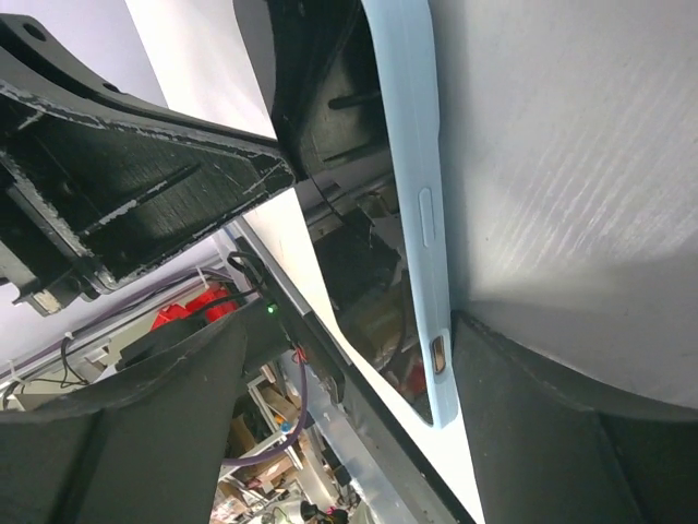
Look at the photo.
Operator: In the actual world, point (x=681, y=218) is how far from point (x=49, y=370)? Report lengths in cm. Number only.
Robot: 83.2
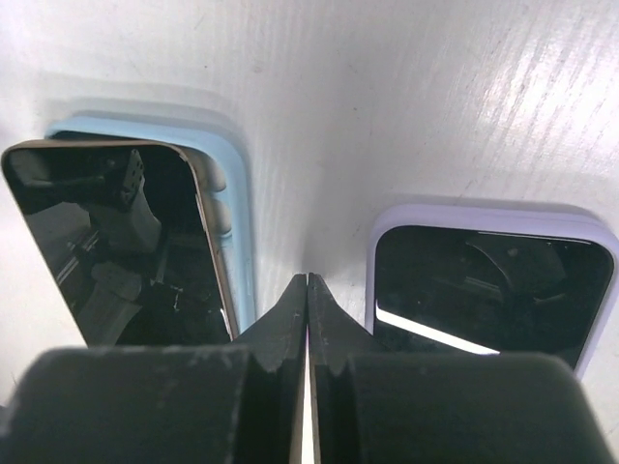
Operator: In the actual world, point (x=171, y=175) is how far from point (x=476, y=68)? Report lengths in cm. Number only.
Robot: 10.4
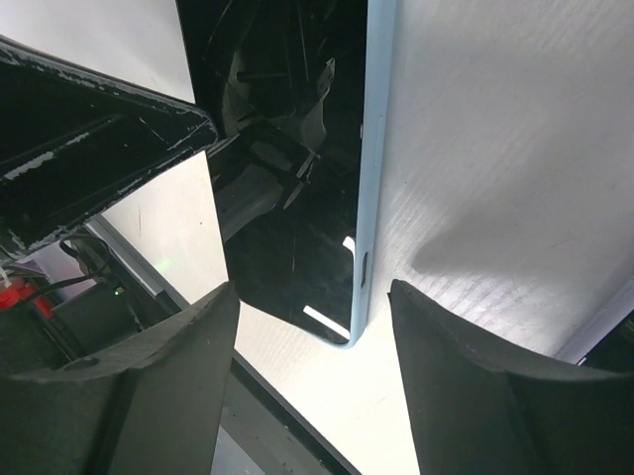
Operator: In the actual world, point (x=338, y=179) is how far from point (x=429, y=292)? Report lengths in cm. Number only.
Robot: 5.8
